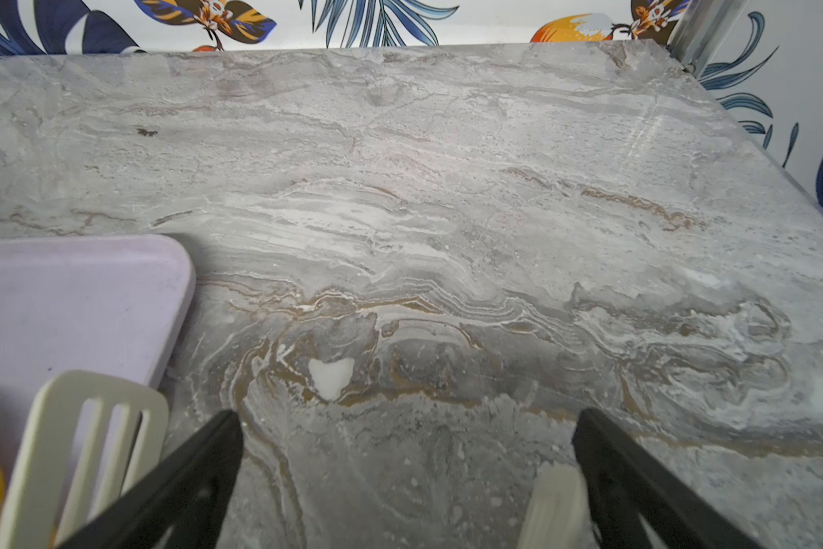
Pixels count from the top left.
How far do I shift left or right to line up with the lilac tray at pixel (45, 308)? Round it. -> Left: 8 in.
How far past the fingertips, in the pointing direction, is the lilac tray at pixel (45, 308)? Round it. -> 3 in.
